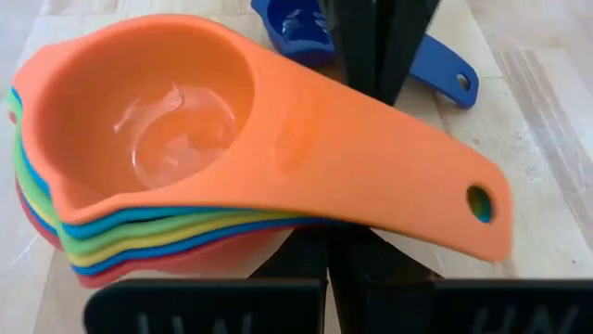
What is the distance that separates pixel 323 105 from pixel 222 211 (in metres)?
0.037

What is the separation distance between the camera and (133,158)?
95 mm

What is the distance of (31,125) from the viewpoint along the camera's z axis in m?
0.071

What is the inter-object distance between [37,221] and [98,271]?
0.021 metres

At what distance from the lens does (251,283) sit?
36 millimetres

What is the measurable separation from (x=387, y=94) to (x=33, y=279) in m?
0.155

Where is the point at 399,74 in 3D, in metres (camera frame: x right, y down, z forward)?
(0.032, -0.030, 0.094)

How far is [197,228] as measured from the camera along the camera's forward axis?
73 millimetres

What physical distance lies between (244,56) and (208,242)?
5.1 cm

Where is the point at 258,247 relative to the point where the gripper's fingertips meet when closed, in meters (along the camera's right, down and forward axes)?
(-0.028, 0.014, 0.020)

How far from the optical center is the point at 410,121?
82 millimetres

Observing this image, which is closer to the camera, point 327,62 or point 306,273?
point 306,273

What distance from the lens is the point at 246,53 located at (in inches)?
3.26

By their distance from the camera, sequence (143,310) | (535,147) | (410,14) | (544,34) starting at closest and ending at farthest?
(143,310) → (410,14) → (535,147) → (544,34)

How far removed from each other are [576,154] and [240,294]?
194 millimetres

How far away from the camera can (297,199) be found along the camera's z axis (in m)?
0.068

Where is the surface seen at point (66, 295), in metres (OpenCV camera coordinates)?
(-0.093, 0.050, 0.119)

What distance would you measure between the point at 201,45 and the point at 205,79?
0.011 meters

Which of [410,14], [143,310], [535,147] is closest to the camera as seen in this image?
[143,310]

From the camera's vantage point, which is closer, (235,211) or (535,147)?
(235,211)

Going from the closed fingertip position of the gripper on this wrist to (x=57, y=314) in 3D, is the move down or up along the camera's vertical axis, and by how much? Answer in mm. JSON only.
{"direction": "down", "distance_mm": 37}

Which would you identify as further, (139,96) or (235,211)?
(139,96)

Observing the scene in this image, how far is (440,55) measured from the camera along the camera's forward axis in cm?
16.2

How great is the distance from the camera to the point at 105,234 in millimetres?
68

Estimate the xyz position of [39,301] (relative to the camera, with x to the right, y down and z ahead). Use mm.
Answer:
(-103, 52, 118)

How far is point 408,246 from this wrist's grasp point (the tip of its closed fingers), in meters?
0.046

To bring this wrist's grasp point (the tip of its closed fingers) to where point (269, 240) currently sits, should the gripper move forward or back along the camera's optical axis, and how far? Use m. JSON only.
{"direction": "forward", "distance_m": 0.021}
